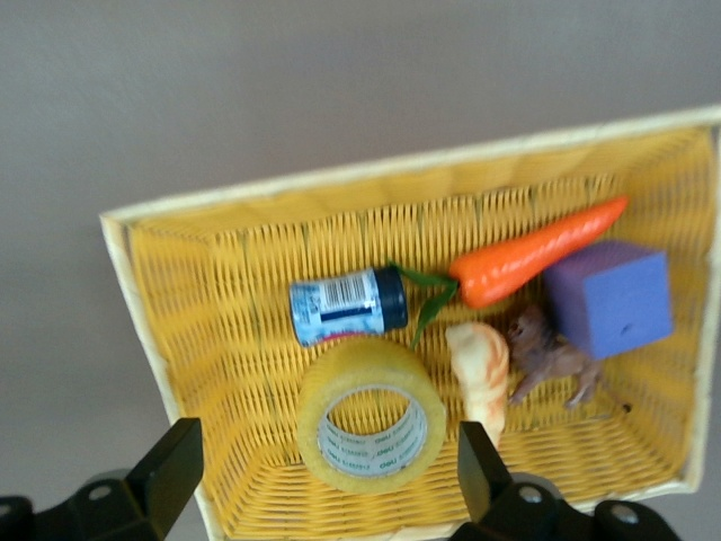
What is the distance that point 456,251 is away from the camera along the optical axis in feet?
1.10

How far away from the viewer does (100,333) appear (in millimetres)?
339

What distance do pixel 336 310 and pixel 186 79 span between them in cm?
18.5

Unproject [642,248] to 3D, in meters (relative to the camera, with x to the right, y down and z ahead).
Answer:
(0.193, -0.016, 0.299)

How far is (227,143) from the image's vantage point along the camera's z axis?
12.01 inches

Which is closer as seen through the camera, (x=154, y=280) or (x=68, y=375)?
(x=154, y=280)

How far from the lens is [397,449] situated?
350 millimetres

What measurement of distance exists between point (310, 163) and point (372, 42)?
9.1 centimetres

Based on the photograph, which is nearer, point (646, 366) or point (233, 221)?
point (233, 221)

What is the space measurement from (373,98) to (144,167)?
0.17m

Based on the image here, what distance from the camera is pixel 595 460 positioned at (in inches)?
14.25

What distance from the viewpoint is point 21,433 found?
35.9cm

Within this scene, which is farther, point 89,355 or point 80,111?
point 89,355

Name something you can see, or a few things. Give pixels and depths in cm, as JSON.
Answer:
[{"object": "toy carrot", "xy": [539, 253], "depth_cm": 31.2}, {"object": "purple block", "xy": [608, 298], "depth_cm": 29.0}, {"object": "tape", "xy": [374, 415], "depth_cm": 37.6}]

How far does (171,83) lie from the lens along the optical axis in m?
0.29

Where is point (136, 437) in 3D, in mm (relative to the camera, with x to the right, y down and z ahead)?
(-193, 141, 368)

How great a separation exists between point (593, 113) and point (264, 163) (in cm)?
24.2

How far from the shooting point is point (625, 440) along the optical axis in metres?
0.37
